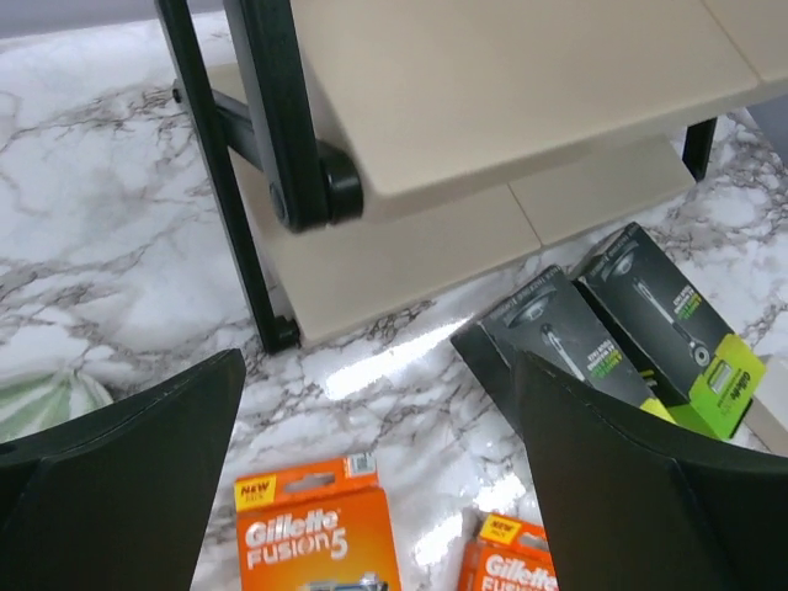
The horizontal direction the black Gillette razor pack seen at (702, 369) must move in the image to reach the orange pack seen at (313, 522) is left.
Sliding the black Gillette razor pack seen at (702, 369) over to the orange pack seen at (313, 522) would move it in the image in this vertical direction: down.
